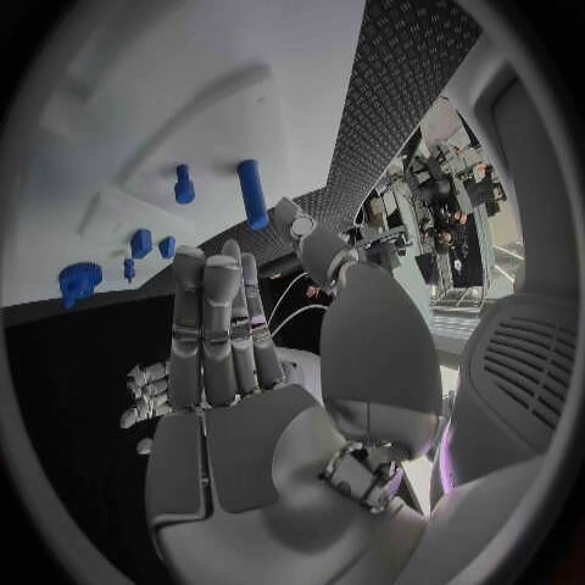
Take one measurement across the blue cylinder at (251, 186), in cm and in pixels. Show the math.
Physical span ≈ 4.6 cm
Opposite edges: (246, 160), (259, 228)
Span in the image = √((259 - 246)² + (228 - 160)²) = 69 px
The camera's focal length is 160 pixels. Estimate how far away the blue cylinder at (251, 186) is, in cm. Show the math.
Distance from the camera = focal length × physical span / span in the image = 160 × 4.6 / 69 = 10.7 cm
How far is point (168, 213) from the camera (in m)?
0.12
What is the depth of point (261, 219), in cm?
11.1
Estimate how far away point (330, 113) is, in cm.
9.3
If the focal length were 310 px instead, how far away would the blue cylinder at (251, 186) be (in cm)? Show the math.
Distance from the camera = focal length × physical span / span in the image = 310 × 4.6 / 69 = 20.7 cm
